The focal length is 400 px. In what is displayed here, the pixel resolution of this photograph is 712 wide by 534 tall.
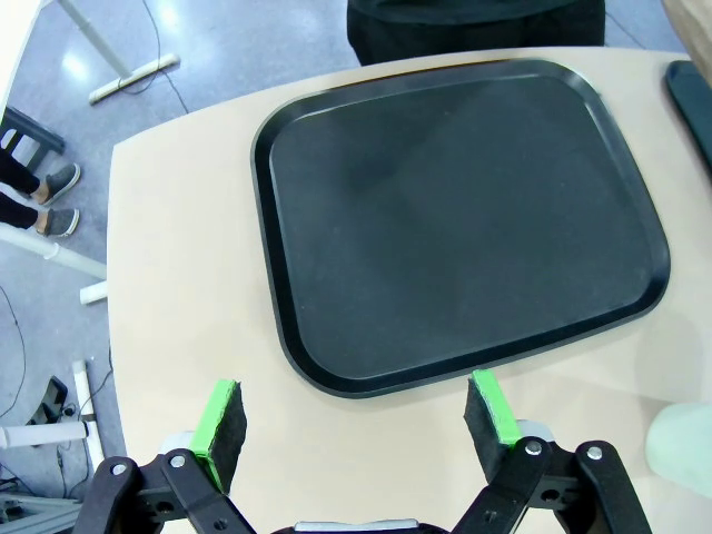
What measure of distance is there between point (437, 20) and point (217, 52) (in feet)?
4.510

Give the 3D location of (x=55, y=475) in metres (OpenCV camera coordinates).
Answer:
(-1.115, 0.750, 1.058)

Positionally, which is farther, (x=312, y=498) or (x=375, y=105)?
(x=375, y=105)

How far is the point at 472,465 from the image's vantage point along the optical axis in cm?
27.6

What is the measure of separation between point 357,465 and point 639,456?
0.245 meters

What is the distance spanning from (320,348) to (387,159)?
167 mm

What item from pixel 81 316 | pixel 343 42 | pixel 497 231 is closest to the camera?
pixel 497 231

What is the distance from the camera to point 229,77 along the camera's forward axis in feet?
4.565

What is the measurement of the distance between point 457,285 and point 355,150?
0.472ft

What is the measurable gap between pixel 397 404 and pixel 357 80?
0.939ft

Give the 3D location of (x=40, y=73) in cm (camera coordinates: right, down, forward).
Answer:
(-179.7, -114.1, 157.9)

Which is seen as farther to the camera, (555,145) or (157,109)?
(157,109)

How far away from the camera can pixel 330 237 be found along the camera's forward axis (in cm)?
32.2

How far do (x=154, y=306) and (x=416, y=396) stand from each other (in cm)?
23.4

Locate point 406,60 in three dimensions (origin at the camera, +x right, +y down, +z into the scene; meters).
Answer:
(0.050, -0.209, 0.355)

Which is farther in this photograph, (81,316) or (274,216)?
(81,316)

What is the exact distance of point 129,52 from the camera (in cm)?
150.2

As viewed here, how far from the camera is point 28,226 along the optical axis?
3.903 feet

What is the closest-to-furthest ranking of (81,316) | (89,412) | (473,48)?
(473,48) → (89,412) → (81,316)

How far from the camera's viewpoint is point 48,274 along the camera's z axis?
1.251 meters

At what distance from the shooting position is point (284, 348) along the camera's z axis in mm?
292

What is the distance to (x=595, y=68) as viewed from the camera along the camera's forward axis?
1.141ft

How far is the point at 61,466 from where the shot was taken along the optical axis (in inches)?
41.90
